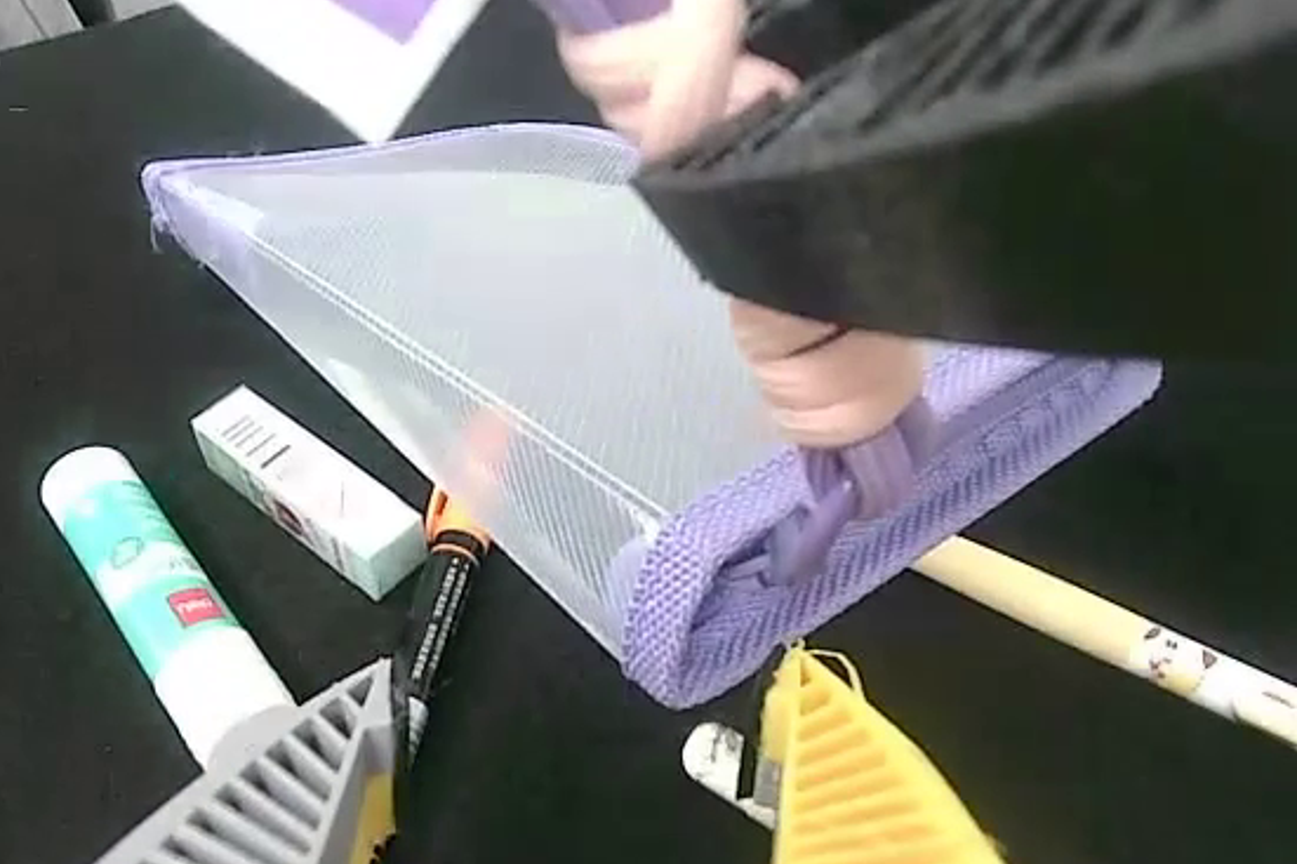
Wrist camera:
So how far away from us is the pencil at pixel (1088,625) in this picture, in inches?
Depth: 9 in.

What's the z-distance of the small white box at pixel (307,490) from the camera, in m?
About 0.23 m from the camera.

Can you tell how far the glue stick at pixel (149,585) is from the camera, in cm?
About 21 cm from the camera.

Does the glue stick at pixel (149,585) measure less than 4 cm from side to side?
Yep

